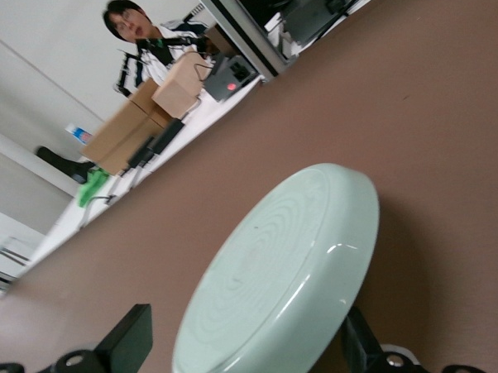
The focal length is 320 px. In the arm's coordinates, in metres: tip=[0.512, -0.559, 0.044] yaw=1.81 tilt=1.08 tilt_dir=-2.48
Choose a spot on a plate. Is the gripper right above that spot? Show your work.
Plate: pixel (281, 270)
Where the gripper would land: (248, 313)
Offset right in the picture: about 0.022 m
Offset up in the picture: about 0.017 m
Picture right, in the arm's axes = (cos(yaw), sin(yaw)) = (cos(1.81), sin(1.81)) = (-0.237, 0.972)
Picture up, in the arm's axes = (-sin(yaw), cos(yaw)) = (-0.972, -0.237)
Move = offset right * picture right + offset up * picture up = 0.022 * (-0.237, 0.972) + 0.017 * (-0.972, -0.237) = (-0.022, 0.017) m
Target = tip + move = (0.512, -0.559) + (-0.022, 0.017) = (0.490, -0.542) m
Length of the move = sqrt((-0.022)^2 + 0.017^2) = 0.028 m
Lined up (within 0.02 m)? 0.028 >= 0.02, so no
